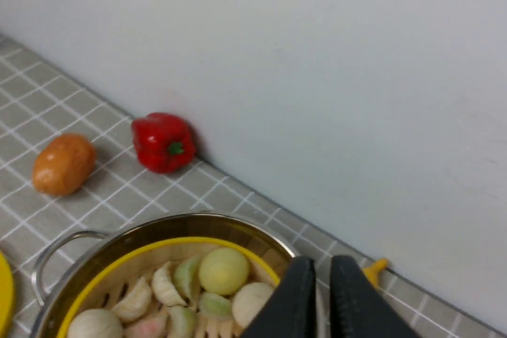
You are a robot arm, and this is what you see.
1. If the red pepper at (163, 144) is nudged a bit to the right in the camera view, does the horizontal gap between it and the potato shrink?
no
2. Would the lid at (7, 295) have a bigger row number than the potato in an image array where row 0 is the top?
yes
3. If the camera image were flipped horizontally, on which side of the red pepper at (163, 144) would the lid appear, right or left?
right
